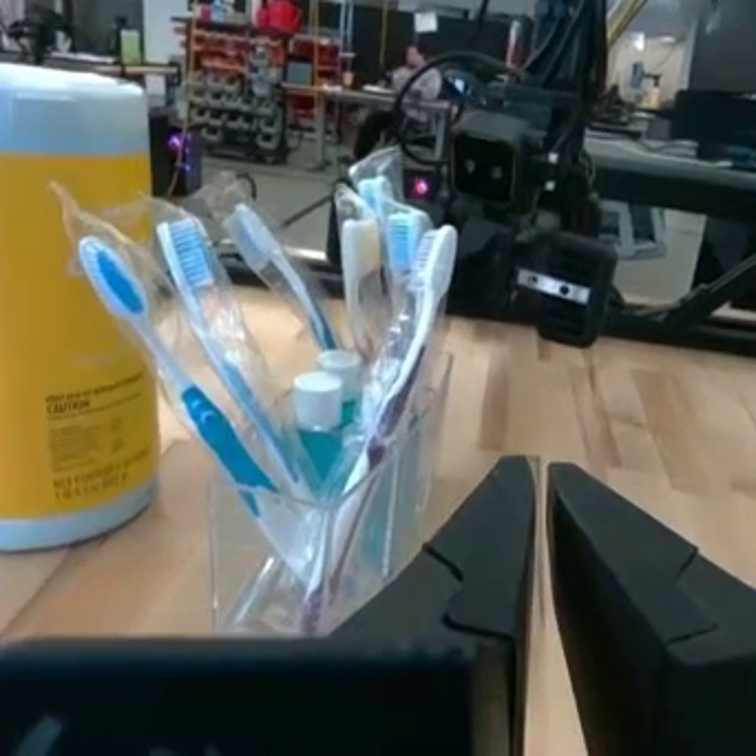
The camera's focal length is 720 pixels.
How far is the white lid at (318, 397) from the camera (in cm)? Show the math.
True size ≈ 2.9 cm
Edges: (318, 372), (318, 429)
Size in the image = 429 - 372 = 57 px
Depth = focal length · true size / size in the image = 720 · 2.9 / 57 = 36.6 cm
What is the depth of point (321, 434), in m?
0.34
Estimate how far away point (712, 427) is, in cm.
60.9
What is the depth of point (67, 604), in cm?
33.6
